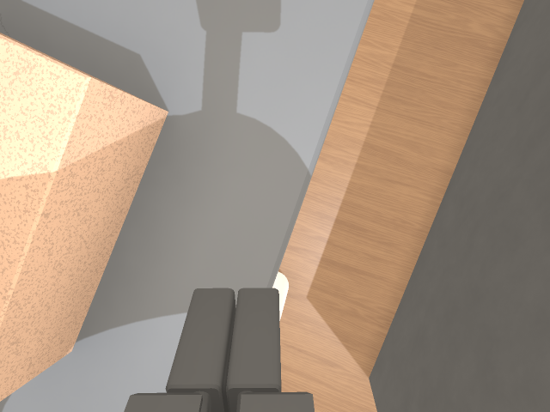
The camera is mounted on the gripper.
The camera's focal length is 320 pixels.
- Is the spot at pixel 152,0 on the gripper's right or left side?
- left
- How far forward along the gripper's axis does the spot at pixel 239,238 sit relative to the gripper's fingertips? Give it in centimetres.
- roughly 5.3 centimetres
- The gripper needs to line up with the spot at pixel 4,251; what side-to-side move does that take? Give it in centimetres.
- 7.5 centimetres to the left
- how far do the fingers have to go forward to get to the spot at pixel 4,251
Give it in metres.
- roughly 0.017 metres
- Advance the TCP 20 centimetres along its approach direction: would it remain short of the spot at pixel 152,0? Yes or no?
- no
